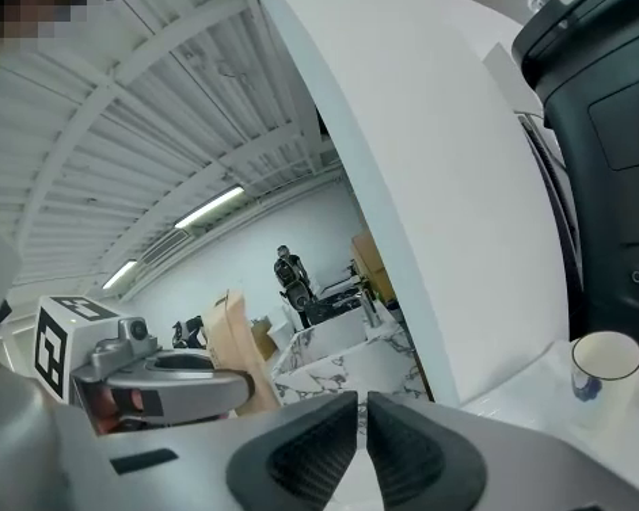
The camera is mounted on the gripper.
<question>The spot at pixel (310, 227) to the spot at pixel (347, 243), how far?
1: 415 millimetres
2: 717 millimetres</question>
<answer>2</answer>
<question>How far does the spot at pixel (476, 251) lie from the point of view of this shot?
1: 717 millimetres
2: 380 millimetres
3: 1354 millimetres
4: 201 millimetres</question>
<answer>4</answer>
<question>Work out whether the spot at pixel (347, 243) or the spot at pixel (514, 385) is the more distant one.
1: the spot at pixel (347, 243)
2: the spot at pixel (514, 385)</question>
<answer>1</answer>
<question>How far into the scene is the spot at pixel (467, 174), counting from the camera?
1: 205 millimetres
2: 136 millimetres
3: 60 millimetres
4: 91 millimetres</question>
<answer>1</answer>
